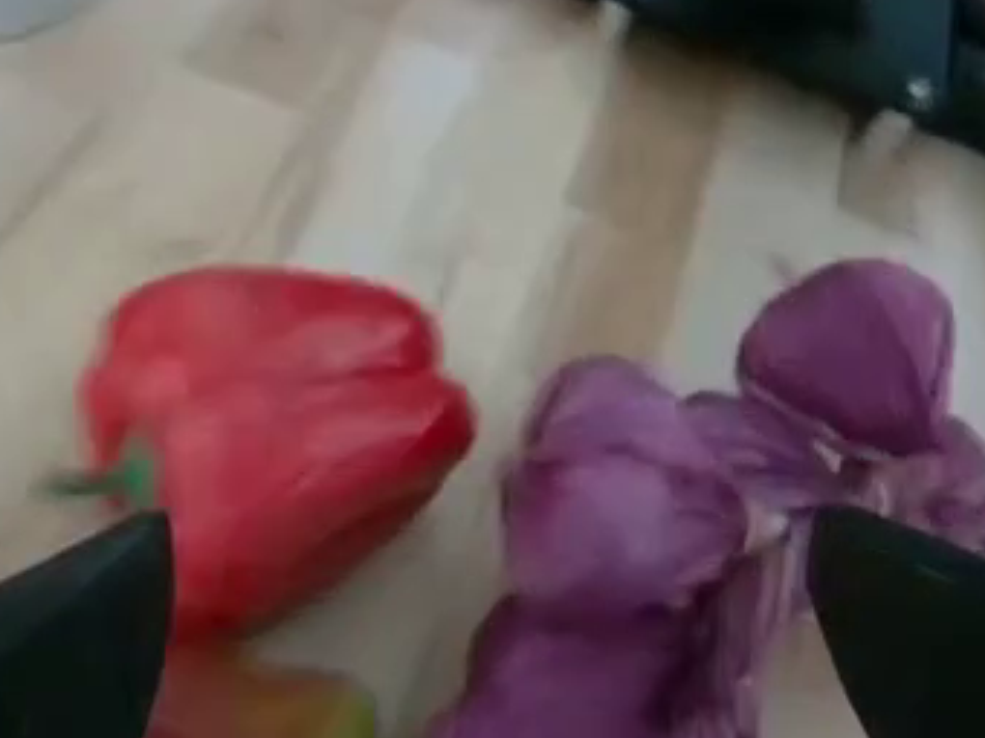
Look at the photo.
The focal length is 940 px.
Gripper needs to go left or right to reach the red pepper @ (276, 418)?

Left.

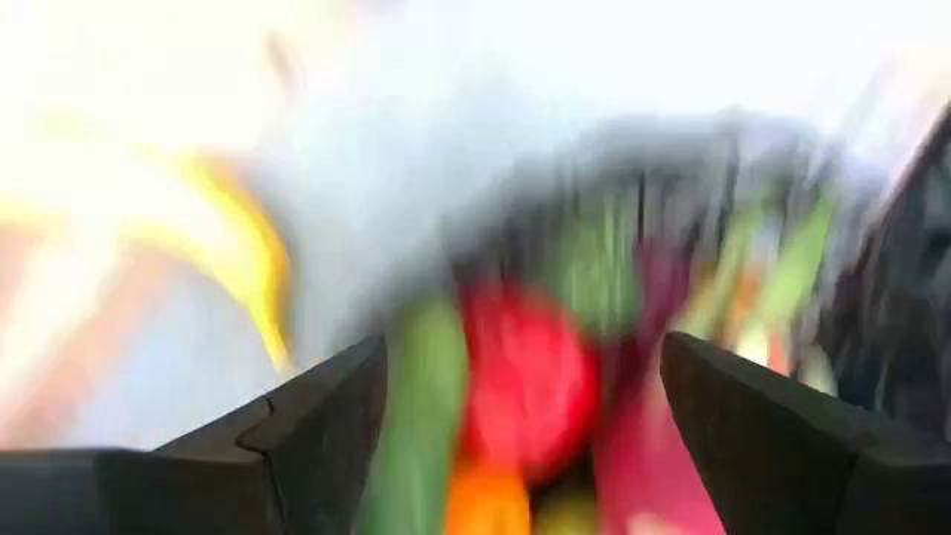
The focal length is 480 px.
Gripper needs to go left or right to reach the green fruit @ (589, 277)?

Right.

